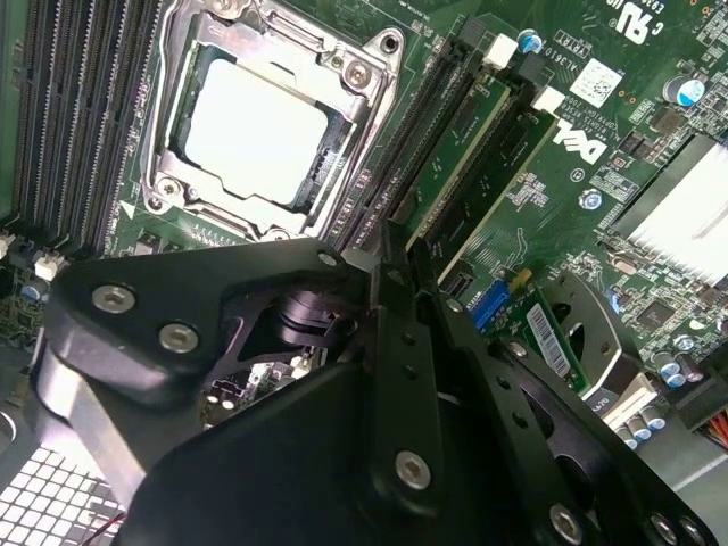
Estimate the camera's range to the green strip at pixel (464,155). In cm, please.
14.8
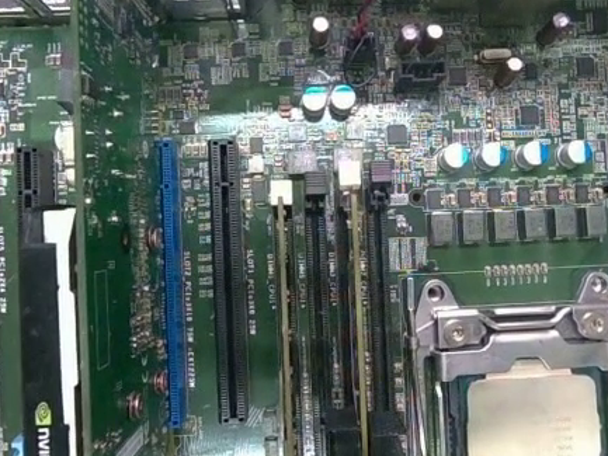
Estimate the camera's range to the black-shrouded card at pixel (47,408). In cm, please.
11.5
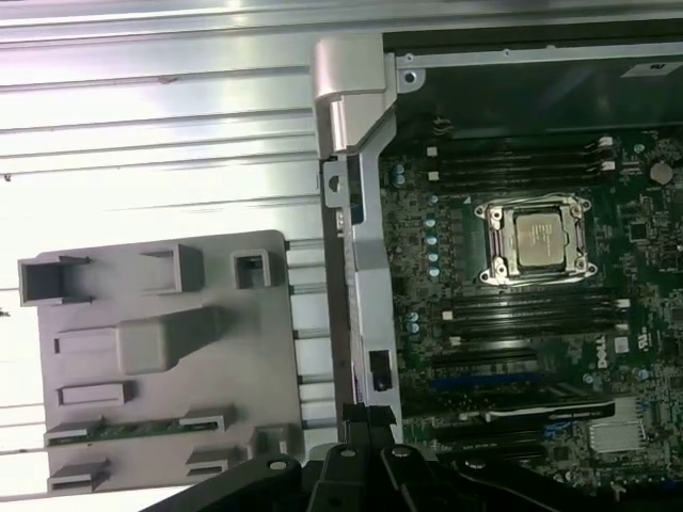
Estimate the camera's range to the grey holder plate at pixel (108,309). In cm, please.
36.0
